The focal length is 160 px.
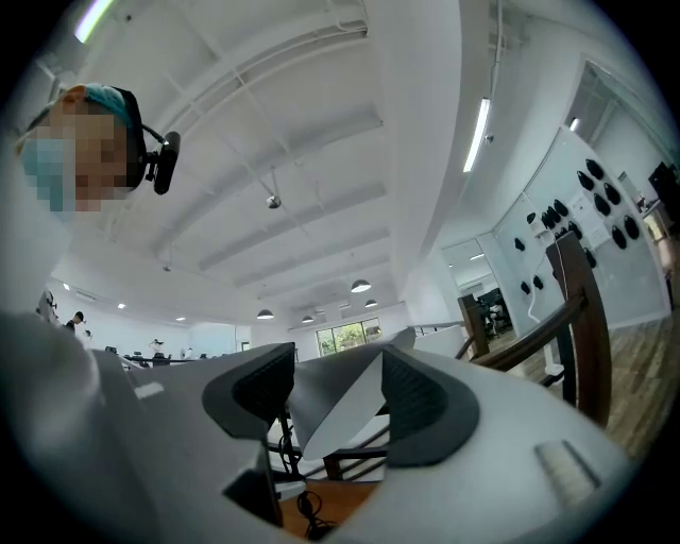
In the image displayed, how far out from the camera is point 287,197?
9.096 feet

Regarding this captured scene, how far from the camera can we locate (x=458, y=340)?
151.4 cm

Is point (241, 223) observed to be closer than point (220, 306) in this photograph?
Yes

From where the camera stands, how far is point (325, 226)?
3707 mm

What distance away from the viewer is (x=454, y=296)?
8.229ft

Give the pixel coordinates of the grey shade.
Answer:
[351, 377]

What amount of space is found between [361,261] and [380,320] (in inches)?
108.54

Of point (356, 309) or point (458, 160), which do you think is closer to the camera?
point (458, 160)

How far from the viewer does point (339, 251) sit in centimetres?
442.7

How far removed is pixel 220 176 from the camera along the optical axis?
201.3cm

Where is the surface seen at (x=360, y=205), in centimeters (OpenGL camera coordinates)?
(52.5, 133.0, -330.3)

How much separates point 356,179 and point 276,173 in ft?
4.612

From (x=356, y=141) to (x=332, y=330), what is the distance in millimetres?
6307

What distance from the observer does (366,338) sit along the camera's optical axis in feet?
20.085

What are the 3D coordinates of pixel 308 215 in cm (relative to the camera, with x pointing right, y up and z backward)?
(-58.7, 110.8, -328.7)

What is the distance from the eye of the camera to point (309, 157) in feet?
7.127

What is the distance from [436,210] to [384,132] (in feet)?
4.986

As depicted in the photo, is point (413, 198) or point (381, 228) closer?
point (413, 198)
